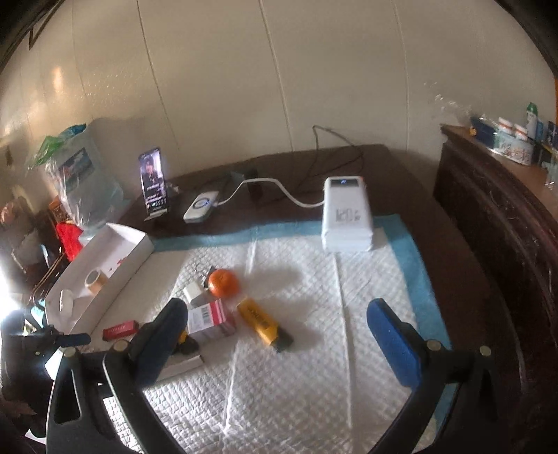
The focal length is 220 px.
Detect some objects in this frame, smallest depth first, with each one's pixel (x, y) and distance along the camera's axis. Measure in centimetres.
- white absorbent pad: [334, 390]; 16.1 cm
- white pink box: [212, 320]; 21.4 cm
- yellow highlighter: [267, 328]; 21.7 cm
- small red box: [123, 329]; 23.9 cm
- white power bank: [347, 226]; 26.9 cm
- white power bank: [200, 208]; 43.7 cm
- smartphone: [154, 189]; 47.5 cm

